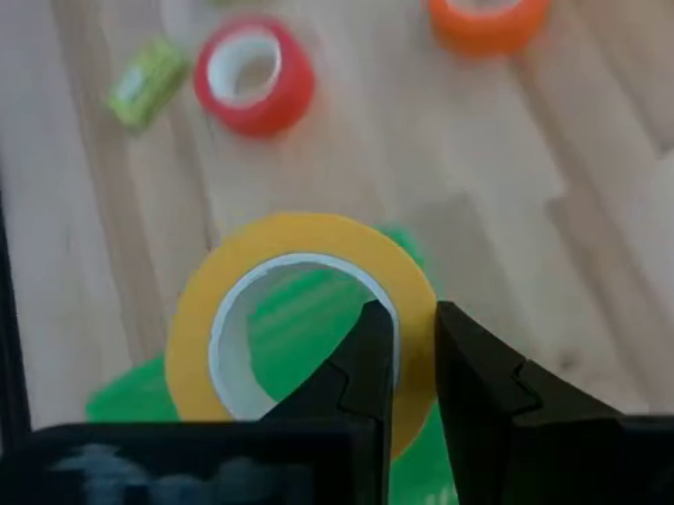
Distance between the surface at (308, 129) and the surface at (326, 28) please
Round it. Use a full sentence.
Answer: The segment joining the surface at (308, 129) and the surface at (326, 28) has a length of 0.06 metres.
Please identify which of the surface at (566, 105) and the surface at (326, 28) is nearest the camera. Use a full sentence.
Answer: Comparing the surface at (566, 105) with the surface at (326, 28), the nearer to the camera is the surface at (566, 105).
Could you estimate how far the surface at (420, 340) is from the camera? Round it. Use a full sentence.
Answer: Along the camera's viewing axis, the surface at (420, 340) is 0.10 metres out.
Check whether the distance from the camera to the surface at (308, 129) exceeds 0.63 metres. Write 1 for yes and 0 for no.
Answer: 0
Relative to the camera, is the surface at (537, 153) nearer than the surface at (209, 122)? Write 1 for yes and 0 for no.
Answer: 1
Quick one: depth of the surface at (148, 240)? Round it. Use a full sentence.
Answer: In this image, the depth of the surface at (148, 240) is roughly 0.28 metres.
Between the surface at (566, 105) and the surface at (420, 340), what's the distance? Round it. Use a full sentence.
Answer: Measured point to point, the surface at (566, 105) and the surface at (420, 340) are 0.18 metres apart.
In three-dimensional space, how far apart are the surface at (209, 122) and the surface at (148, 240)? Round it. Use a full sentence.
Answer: The distance of the surface at (209, 122) from the surface at (148, 240) is about 0.08 metres.
